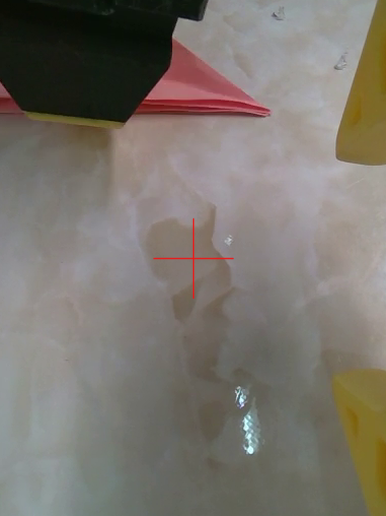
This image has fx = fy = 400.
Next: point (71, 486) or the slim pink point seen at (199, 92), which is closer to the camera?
point (71, 486)
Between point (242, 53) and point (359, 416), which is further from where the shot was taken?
point (242, 53)
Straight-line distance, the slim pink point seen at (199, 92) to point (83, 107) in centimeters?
7.4 centimetres
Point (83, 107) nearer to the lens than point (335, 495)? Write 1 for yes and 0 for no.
0
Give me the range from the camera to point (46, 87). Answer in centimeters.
10.8 centimetres
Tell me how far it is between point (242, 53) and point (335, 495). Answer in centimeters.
19.2 centimetres
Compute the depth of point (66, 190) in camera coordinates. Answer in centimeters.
15.8 centimetres
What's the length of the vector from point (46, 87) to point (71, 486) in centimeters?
10.4 centimetres
